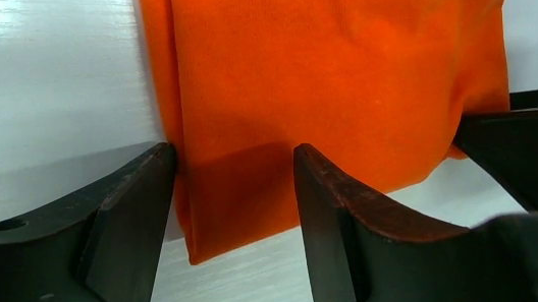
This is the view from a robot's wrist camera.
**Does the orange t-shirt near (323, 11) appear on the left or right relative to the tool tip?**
Right.

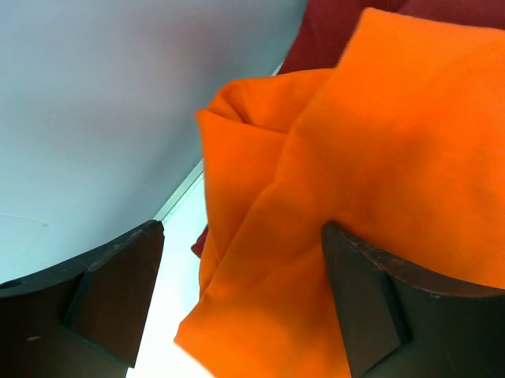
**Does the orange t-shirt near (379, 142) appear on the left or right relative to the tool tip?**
Right.

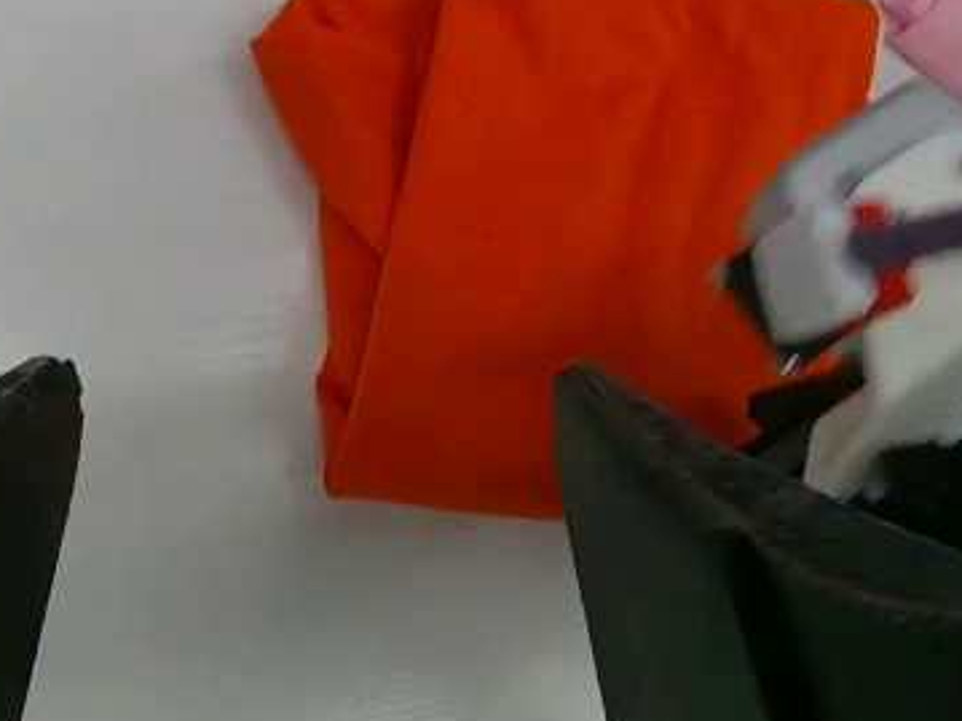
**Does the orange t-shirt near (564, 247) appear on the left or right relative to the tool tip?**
Right.

